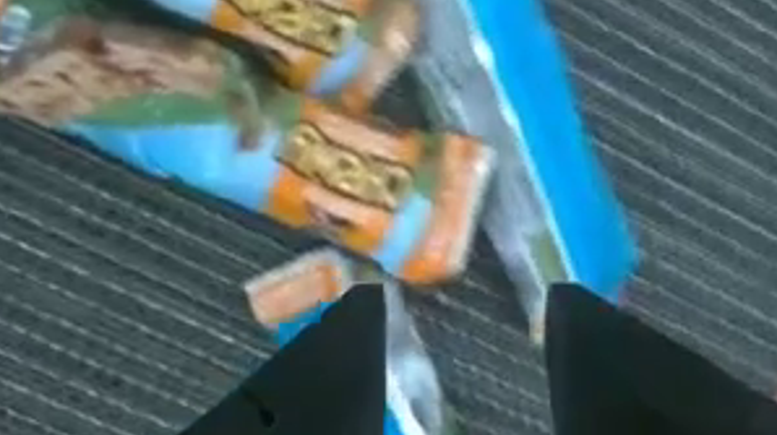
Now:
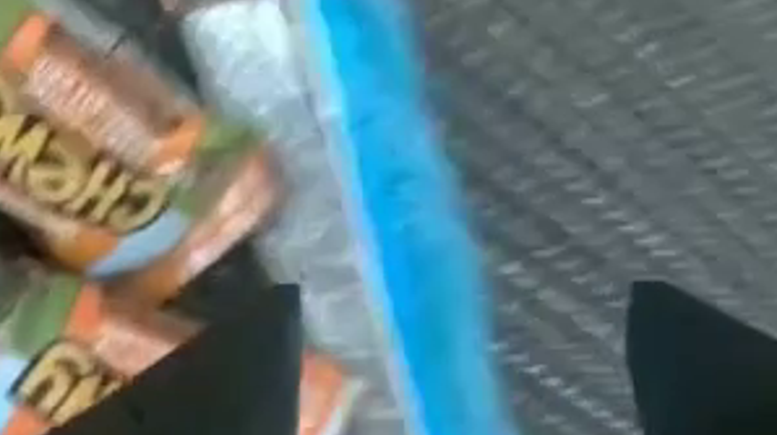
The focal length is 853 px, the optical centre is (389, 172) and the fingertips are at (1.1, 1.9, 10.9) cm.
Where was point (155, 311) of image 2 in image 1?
[356, 114]
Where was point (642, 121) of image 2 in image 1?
out of view
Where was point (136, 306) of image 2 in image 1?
[343, 110]
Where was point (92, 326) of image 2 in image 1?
[318, 114]
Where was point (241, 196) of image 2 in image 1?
[402, 31]
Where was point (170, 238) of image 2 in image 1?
[360, 63]
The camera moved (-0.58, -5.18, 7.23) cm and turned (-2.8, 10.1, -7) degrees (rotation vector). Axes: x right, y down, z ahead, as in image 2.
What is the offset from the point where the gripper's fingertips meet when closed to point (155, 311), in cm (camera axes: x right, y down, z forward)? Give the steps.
In image 1: (356, 114)
Lens distortion: small
Without the rotation = (356, 114) rotated by (2.8, -10.1, 7) degrees = (213, 57)
Disparity in y = 57 - 311 = -254 px
Pixels from centre = 57 - 172 = -115 px
Depth = (focal length · move down - pixels from centre · move ahead) / disparity = (853 · (-5.18) - (-115) · 7.23) / (-254) = (-4418.54 - (-831.45)) / (-254) = -3587.09 / (-254) = 14.1 cm
Right of the camera = (x - centre x) · depth / focal length = (155 - 389) · 14.1 / 853 = -3.9 cm
Down from the camera = (y - centre y) · depth / focal length = (311 - 172) · 14.1 / 853 = 2.3 cm
Offset = (right, down, depth) - fingertips = (-3.9, 2.3, 14.1) - (1.1, 1.9, 10.9) = (-5.0, 0.4, 3.2) cm
If I closed now, would that point be between the fingertips? no
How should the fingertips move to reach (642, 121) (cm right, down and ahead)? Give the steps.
In image 1: out of view, so can't triangulate
Estimated depth ≈ 17.4 cm
Right of the camera = (x - centre x) · depth / focal length = (642 - 389) · 17.4 / 853 = 5.2 cm
Down from the camera = (y - centre y) · depth / focal length = (121 - 172) · 17.4 / 853 = -1.0 cm
Offset = (right, down, depth) - fingertips = (5.2, -1.0, 17.4) - (1.1, 1.9, 10.9) = (4.1, -2.9, 6.5) cm
If I closed now, would that point be between the fingertips? no
